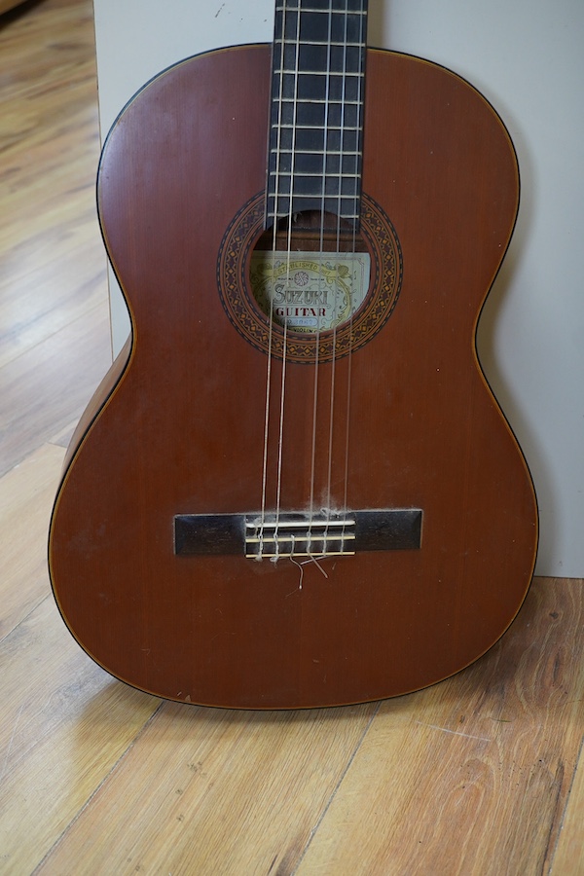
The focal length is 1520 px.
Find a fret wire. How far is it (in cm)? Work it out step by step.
Pixel: (322, 11)
Endpoints: (275, 8), (366, 13)
Size in the image = √((366 − 275)² + (13 − 8)²) = 91 px
Actual size ≈ 6.2 cm
Depth = focal length × actual size / size in the image = 1520 × 6.2 / 91 = 103.6 cm
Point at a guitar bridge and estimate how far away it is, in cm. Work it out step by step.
Pixel: (297, 533)
Endpoints: (174, 535), (419, 529)
Size in the image = √((419 − 174)² + (535 − 529)²) = 245 px
Actual size ≈ 18.4 cm
Depth = focal length × actual size / size in the image = 1520 × 18.4 / 245 = 114.2 cm
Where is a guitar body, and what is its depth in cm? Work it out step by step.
Pixel: (220, 411)
Endpoints: (273, 703), (371, 51)
Size in the image = √((371 − 273)² + (703 − 51)²) = 659 px
Actual size ≈ 48.7 cm
Depth = focal length × actual size / size in the image = 1520 × 48.7 / 659 = 112.3 cm
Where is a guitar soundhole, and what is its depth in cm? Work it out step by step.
Pixel: (309, 281)
Endpoints: (219, 285), (400, 277)
Size in the image = √((400 − 219)² + (285 − 277)²) = 181 px
Actual size ≈ 13.1 cm
Depth = focal length × actual size / size in the image = 1520 × 13.1 / 181 = 110.0 cm
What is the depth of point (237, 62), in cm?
104.7
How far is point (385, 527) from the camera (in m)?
1.154
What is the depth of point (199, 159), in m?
1.060
